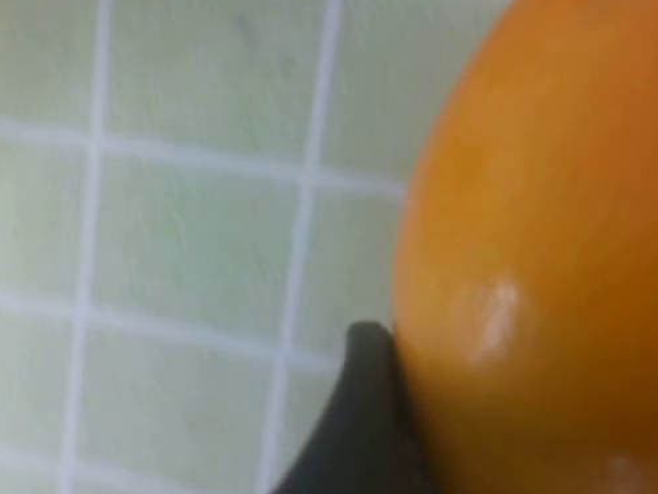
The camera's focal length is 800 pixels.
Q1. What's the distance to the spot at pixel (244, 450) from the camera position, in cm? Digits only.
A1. 19.1

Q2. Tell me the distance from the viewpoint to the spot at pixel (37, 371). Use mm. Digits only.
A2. 198

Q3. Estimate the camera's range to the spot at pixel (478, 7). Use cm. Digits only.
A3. 15.4

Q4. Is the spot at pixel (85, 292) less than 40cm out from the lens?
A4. yes

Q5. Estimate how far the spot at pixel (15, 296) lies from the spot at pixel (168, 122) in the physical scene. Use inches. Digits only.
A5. 2.4

